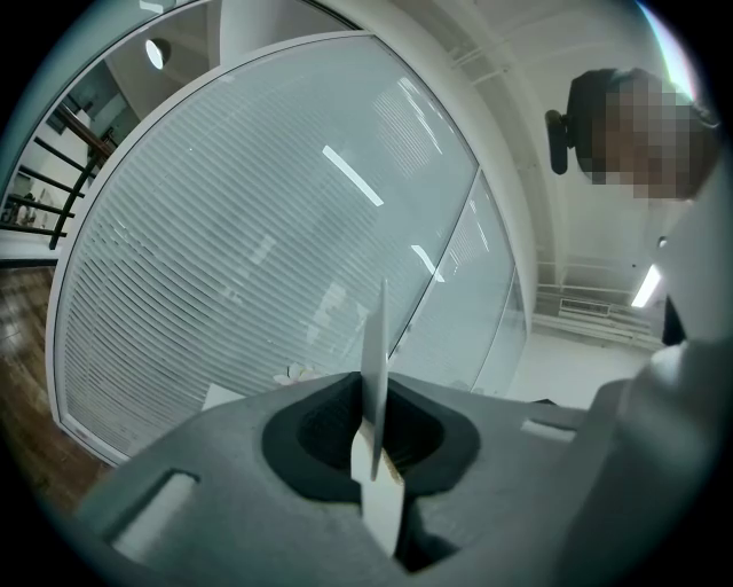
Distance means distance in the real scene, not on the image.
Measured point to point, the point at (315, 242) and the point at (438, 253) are 0.530 m apart.
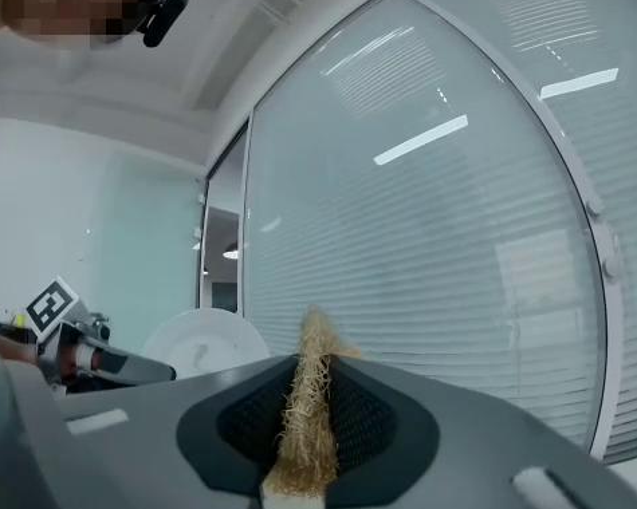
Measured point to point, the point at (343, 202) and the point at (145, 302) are 1.539 m apart.
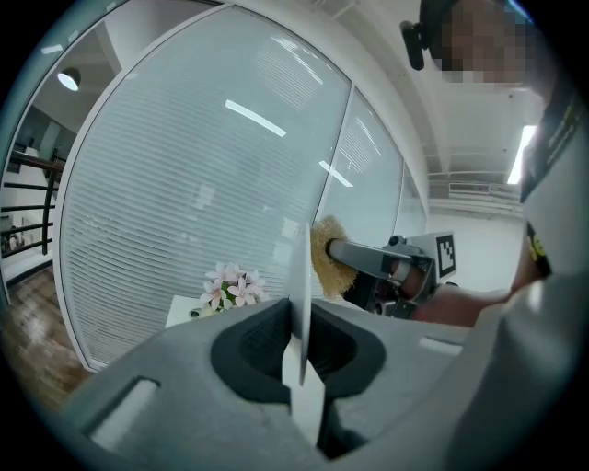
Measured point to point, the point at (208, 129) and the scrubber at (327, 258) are 0.577 m apart.
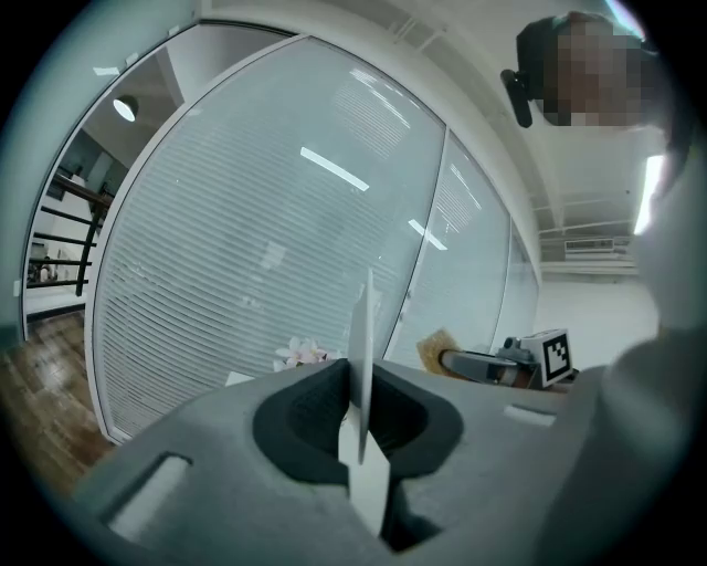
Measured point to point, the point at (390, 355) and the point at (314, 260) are 0.467 m apart.
